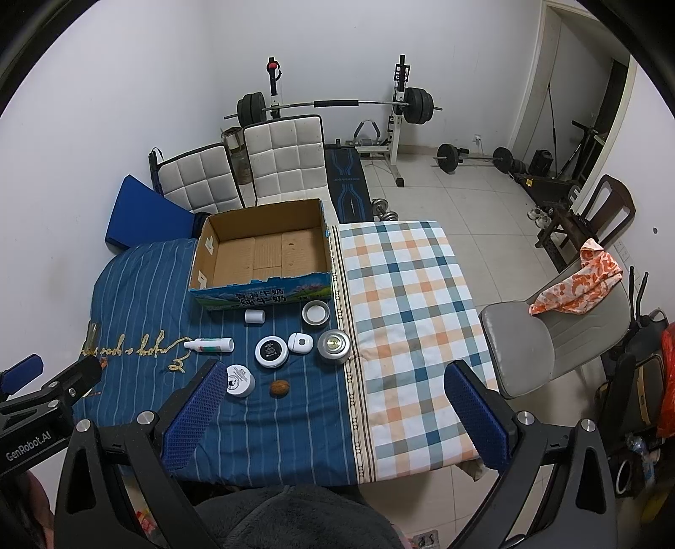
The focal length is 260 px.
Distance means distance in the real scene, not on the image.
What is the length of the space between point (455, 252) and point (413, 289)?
1.19 metres

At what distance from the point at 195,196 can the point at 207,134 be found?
80.5 centimetres

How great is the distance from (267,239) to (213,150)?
24.02 inches

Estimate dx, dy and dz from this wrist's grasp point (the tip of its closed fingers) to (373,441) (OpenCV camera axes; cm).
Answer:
(7.5, 27.3, 31.6)

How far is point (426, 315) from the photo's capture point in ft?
1.96

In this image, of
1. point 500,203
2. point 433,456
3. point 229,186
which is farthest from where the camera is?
point 500,203

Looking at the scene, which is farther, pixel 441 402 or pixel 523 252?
pixel 523 252

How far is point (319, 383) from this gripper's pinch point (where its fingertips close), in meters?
0.42

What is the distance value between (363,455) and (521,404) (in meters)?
1.14

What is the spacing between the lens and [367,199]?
1707mm

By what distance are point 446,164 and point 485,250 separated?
102.0 centimetres

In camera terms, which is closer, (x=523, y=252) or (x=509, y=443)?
(x=509, y=443)

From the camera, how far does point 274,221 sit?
710mm

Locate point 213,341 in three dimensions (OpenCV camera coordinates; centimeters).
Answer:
(-28.1, 12.7, 54.3)

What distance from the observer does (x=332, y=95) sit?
175.5cm

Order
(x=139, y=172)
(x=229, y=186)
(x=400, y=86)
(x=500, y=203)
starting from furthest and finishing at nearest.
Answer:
1. (x=500, y=203)
2. (x=400, y=86)
3. (x=229, y=186)
4. (x=139, y=172)

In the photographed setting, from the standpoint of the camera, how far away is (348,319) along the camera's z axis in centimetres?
59.8

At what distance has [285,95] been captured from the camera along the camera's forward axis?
169.9cm

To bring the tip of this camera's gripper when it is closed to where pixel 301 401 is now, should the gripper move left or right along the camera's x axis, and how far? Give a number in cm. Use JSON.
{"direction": "left", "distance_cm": 7.0}

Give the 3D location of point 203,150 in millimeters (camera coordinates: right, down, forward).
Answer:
(-583, -598, 936)

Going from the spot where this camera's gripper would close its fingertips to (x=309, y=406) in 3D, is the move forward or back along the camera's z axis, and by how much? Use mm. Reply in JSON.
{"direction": "forward", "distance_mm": 358}

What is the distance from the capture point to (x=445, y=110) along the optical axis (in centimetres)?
189.6

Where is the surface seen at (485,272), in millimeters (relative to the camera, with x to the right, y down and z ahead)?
(1009, -87, 1538)

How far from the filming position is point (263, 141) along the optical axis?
108.6 cm

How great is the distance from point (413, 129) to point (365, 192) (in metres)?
1.06

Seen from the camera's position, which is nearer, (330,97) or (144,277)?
(144,277)

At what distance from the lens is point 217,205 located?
114.2 cm
